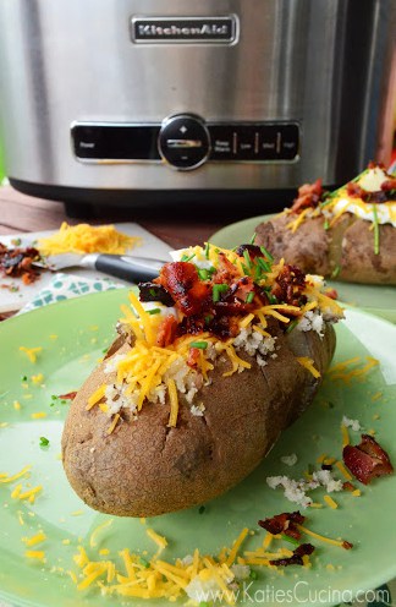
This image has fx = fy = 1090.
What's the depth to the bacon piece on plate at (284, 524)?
around 36 centimeters

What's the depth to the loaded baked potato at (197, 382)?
around 38 centimeters

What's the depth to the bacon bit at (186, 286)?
around 40 centimeters

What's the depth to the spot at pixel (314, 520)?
around 36 centimeters

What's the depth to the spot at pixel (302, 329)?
around 42 centimeters

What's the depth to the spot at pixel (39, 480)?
around 39 centimeters

